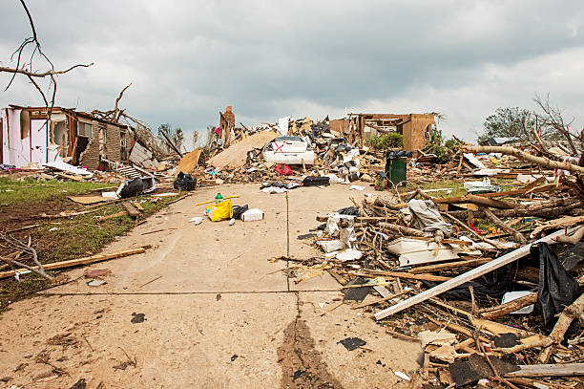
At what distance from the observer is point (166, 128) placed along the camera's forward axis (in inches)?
1287

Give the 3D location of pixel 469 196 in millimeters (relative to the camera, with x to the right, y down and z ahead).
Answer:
(2551, 27, 4656)

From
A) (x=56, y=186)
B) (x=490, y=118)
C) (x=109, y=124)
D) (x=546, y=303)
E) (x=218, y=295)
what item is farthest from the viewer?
(x=490, y=118)

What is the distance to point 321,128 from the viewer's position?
20500mm

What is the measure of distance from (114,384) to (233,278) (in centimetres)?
195

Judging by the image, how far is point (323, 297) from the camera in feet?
11.6

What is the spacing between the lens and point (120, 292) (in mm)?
3654

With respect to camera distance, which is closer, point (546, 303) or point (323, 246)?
point (546, 303)

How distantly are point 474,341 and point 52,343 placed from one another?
3.45 m

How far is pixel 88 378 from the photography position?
2.28m

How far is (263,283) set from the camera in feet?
13.0

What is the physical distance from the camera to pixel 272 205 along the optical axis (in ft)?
28.1

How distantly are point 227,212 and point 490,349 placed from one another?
5.48 m

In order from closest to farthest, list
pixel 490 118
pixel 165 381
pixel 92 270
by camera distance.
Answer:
pixel 165 381, pixel 92 270, pixel 490 118

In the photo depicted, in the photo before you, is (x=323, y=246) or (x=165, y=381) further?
(x=323, y=246)

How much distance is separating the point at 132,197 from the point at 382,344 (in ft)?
29.7

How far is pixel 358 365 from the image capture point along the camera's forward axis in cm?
243

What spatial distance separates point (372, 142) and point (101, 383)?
2033cm

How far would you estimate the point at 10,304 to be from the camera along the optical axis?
3.38 metres

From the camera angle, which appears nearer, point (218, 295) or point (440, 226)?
point (218, 295)

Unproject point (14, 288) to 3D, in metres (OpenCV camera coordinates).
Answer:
(-3.20, 1.08, 3.74)

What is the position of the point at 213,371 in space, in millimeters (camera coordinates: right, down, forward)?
(-575, 1289, 2371)

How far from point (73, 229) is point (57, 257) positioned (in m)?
1.61
